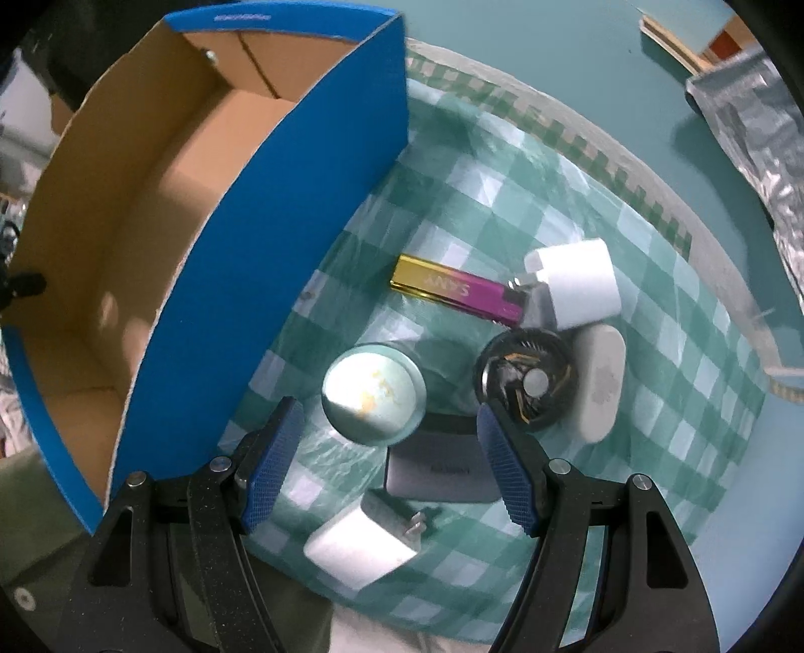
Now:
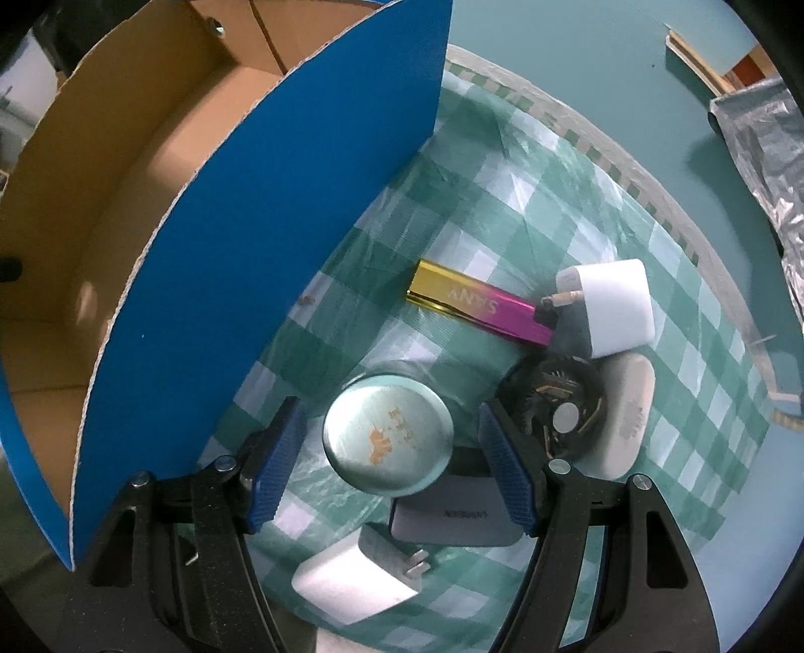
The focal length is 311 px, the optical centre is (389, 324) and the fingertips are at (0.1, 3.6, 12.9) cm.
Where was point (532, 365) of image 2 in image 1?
[504, 338]
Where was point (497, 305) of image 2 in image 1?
[469, 288]
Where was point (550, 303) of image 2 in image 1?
[517, 283]
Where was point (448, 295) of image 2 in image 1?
[426, 282]
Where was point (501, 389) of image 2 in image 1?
[479, 361]
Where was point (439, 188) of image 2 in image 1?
[416, 191]
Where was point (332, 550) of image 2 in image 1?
[339, 516]
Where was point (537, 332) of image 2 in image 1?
[507, 309]
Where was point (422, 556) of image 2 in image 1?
[419, 518]
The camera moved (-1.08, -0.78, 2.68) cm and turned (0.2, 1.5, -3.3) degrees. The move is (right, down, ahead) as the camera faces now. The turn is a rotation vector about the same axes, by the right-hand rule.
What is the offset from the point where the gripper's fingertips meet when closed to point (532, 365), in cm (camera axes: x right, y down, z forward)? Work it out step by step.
Same point in image 1: (504, 338)
Lens distortion: too large to triangulate
Estimated depth ≈ 13.6 cm
Right of the camera ≈ 6.8 cm
Down from the camera ≈ 1.9 cm
From the fingertips = (right, down, depth) − fingertips = (6.8, 1.9, 13.6) − (0.1, 3.6, 12.9) = (6.7, -1.7, 0.7) cm
Between the fingers? no
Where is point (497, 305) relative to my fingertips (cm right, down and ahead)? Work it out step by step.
Same point in image 1: (469, 288)
Lens distortion: small
Corrected for the turn = (469, 288) rotated by (-0.2, -1.5, 3.3) degrees = (462, 294)
Shift in x = 462 − 497 = -35 px
Pixels from centre = 462 − 389 = 73 px
Depth = (focal length × move right − pixels from centre × move ahead) / shift = (311 × (-1.08) − 73 × 2.68) / (-35) = (-335.88 − 195.64) / (-35) = -531.52 / (-35) = 15.2 cm
Right of the camera ≈ 5.5 cm
Down from the camera ≈ -1.0 cm
From the fingertips = (right, down, depth) − fingertips = (5.5, -1.0, 15.2) − (0.1, 3.6, 12.9) = (5.4, -4.6, 2.3) cm
Between the fingers? no
